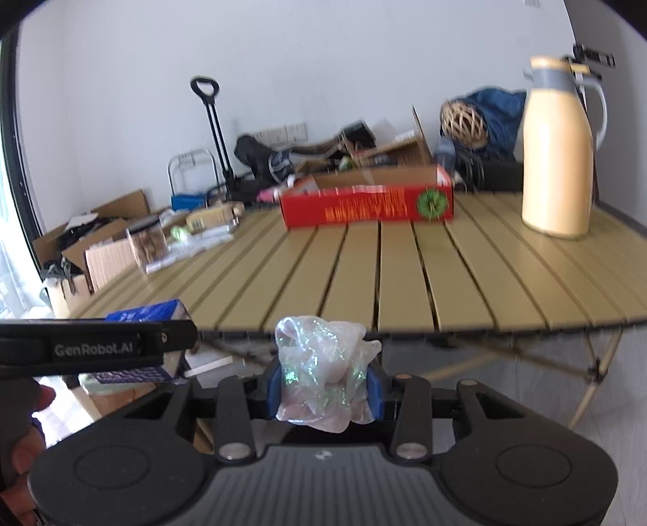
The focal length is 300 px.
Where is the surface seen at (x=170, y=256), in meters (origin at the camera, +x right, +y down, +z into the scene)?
(-0.345, -0.079, 0.606)

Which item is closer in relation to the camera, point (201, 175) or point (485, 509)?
point (485, 509)

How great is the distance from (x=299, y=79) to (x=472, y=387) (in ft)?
4.57

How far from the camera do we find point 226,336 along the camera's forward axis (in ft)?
1.06

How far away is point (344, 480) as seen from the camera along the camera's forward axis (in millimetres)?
48

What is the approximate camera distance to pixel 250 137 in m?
1.20

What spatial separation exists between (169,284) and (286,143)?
1012mm

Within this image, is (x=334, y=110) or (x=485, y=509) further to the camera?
(x=334, y=110)

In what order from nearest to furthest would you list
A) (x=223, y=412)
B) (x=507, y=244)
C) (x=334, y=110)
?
(x=223, y=412) → (x=507, y=244) → (x=334, y=110)

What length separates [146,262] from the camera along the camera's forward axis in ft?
1.94

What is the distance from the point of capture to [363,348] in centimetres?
12.6

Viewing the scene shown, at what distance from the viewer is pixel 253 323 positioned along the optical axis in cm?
32.8

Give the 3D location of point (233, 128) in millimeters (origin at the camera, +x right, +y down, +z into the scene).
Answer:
(-437, -776, 1227)

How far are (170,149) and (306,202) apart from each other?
122.2 centimetres

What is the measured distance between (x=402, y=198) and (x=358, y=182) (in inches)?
10.25

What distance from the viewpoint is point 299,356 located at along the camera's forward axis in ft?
0.40

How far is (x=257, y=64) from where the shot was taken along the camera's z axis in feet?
3.46

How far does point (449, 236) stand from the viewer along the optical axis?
460 millimetres

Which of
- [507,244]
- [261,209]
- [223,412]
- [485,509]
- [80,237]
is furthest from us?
[80,237]

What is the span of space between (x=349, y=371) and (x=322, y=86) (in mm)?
1331

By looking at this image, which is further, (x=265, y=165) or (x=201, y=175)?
(x=201, y=175)

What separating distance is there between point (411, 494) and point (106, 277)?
1.27 meters

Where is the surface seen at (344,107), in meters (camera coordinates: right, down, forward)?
(0.082, -0.794, 1.117)
